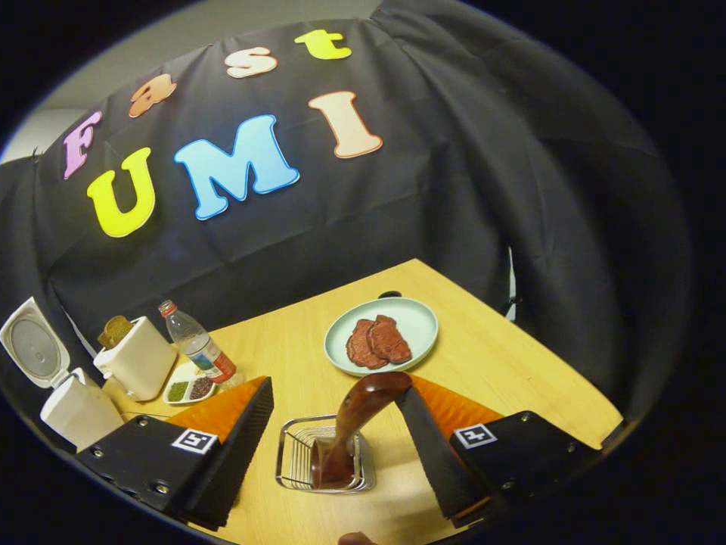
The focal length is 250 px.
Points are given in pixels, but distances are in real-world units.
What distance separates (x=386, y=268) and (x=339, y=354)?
1.520 ft

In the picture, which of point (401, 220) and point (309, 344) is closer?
point (309, 344)

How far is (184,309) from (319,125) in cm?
86.4

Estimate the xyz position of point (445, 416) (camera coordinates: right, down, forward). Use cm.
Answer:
(4.0, 7.2, 8.6)

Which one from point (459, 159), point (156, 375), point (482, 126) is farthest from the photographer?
point (459, 159)

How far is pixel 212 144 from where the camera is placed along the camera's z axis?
552mm

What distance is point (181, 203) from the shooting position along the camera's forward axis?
0.584m

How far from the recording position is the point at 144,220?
1.791ft

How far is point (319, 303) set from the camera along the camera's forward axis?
0.631 m

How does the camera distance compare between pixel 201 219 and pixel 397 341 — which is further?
pixel 201 219

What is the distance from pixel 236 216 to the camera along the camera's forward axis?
65.3 centimetres

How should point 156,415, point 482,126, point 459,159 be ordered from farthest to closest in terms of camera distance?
point 459,159
point 482,126
point 156,415

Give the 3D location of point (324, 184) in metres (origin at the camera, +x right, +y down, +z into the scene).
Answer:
(-0.112, -0.306, 0.686)

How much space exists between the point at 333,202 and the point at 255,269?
0.349m

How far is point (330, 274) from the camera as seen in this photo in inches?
30.65

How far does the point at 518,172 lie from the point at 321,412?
0.814 metres

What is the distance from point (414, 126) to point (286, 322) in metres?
0.808

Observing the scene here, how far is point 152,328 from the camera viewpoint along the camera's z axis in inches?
17.56

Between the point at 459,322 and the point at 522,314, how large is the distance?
44.2 cm

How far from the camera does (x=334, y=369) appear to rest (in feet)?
1.268

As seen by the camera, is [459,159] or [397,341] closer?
[397,341]

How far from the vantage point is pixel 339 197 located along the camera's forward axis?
0.708 meters

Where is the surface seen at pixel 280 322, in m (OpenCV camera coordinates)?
(-0.209, 0.148, 0.583)
